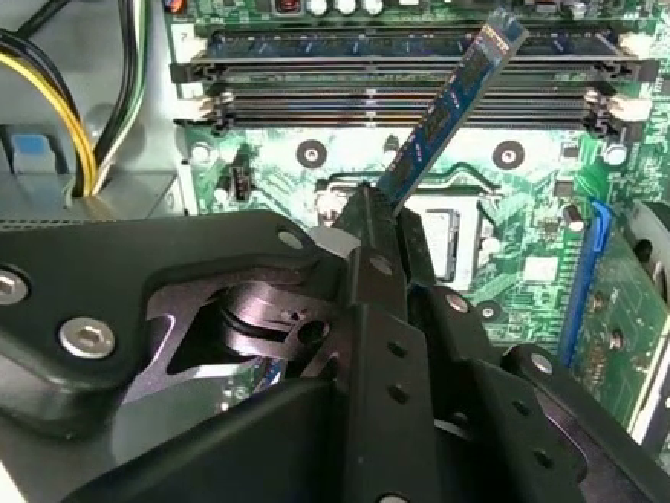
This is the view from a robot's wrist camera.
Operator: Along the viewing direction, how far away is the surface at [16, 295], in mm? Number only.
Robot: 73
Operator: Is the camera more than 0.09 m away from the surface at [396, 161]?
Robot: Yes.
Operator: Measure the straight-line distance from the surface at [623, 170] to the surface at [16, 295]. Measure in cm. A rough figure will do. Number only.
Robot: 22
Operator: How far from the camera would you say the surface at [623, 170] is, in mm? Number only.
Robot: 229
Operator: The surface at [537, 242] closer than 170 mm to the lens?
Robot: No.
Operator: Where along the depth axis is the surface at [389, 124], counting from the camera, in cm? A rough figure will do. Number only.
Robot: 22
